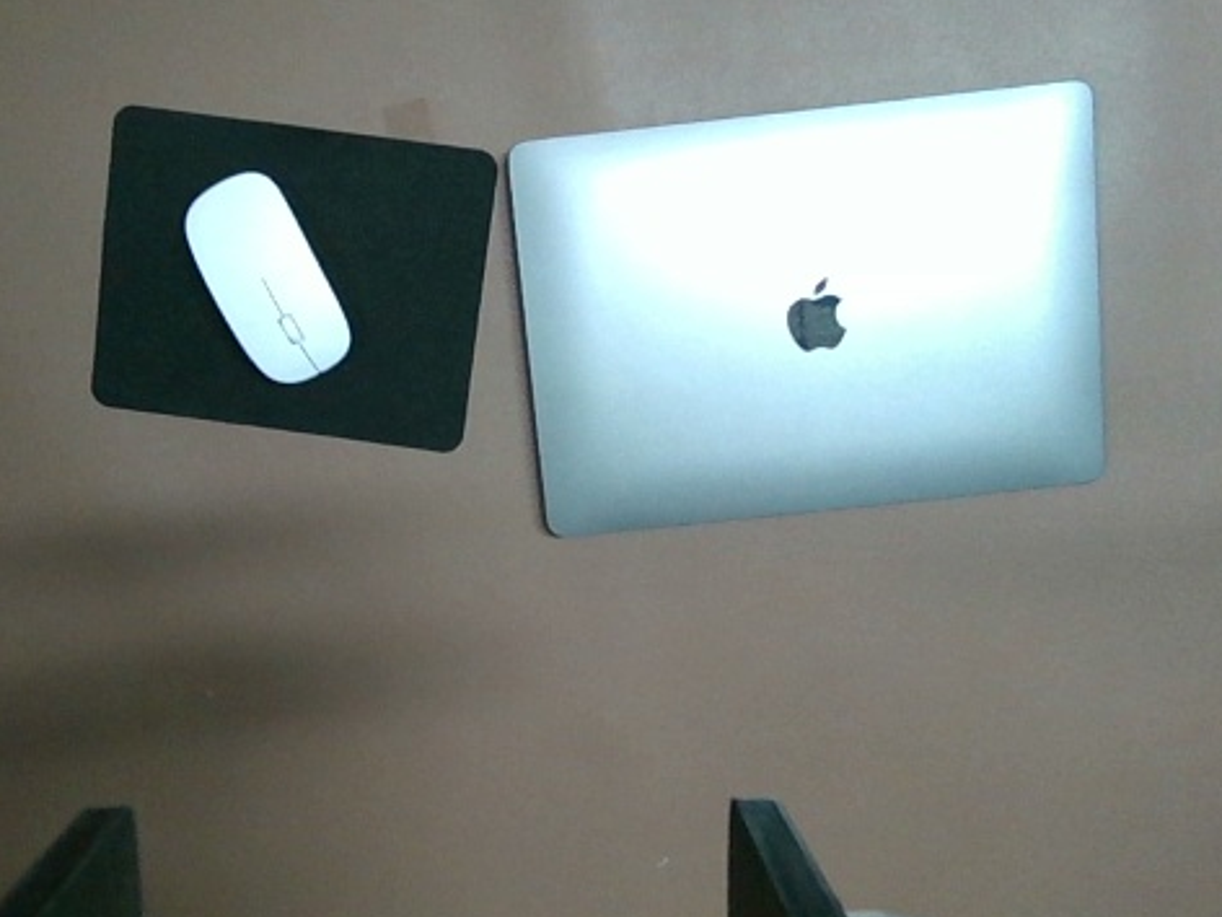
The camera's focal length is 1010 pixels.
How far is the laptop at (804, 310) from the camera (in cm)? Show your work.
Actual size ≈ 30.4 cm
Endpoints: (526, 340), (1097, 280)
Size in the image = √((1097 − 526)² + (340 − 280)²) = 574 px
Distance = focal length × actual size / size in the image = 1010 × 30.4 / 574 = 53.5 cm
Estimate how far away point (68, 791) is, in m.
0.582
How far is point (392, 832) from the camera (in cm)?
58.1
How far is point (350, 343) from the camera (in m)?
0.544
